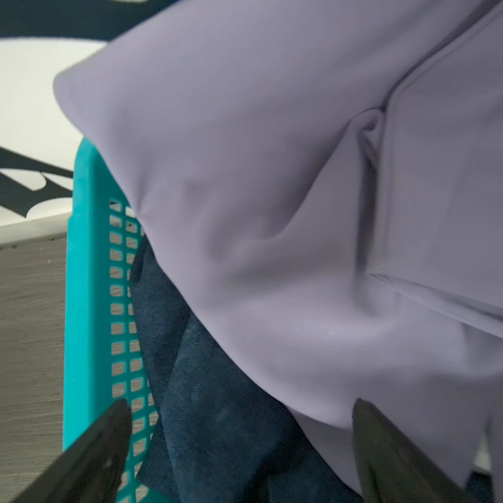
the dark denim skirt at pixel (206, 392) ahead of fingertips along the gripper's axis = 45 mm.
the teal basket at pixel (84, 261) separation from fingertips = 119 mm.
sideways offset of the dark denim skirt from fingertips = 19 mm to the left.
